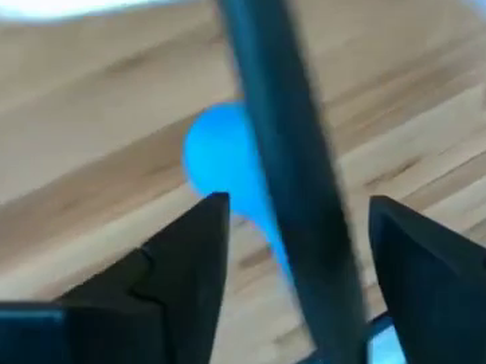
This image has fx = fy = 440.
Q1. Estimate the distance from the camera to the dark slim utensil at (276, 126). (Unit: centimeters) A rough figure will do.
A1. Around 9 centimeters

Q2. Across and up/down, how far is the dark slim utensil at (276, 126) from where the TCP is pointing? (Unit: centimeters) A rough figure will do.
A2. Left 1 centimeter / up 3 centimeters

